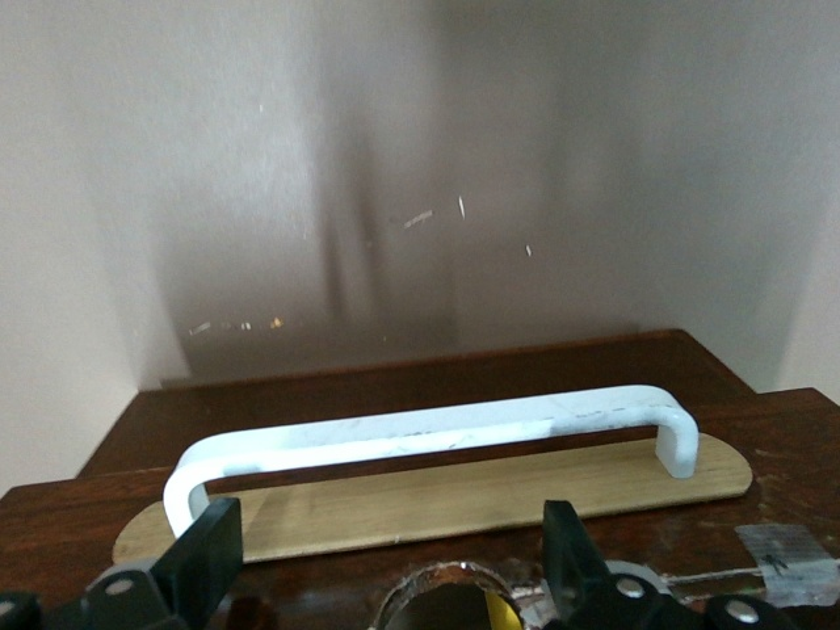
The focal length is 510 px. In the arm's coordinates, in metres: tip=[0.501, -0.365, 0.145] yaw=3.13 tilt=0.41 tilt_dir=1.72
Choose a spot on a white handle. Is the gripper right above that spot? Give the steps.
White handle: at (365, 439)
Going straight down, the gripper lands at: (386, 304)
Gap right in the image ≈ -0.007 m
Gap up in the image ≈ 0.025 m, after correcting for the viewing angle (in raw pixels, the point is below the landing spot)
Image right, in the arm's axes = (cos(yaw), sin(yaw)) = (cos(3.13), sin(3.13)) = (-1.000, 0.012)
Image up, in the arm's axes = (-sin(yaw), cos(yaw)) = (-0.012, -1.000)
Move = gap right × image right + gap up × image up = -0.007 × (-1.000, 0.012) + 0.025 × (-0.012, -1.000) = (0.007, -0.025) m
Goal = tip + move = (0.501, -0.365) + (0.007, -0.025) = (0.508, -0.390) m
Length of the move = √(0.007² + (-0.025)²) = 0.026 m
Lined up (within 0.02 m)? 0.026 ≥ 0.02, so no
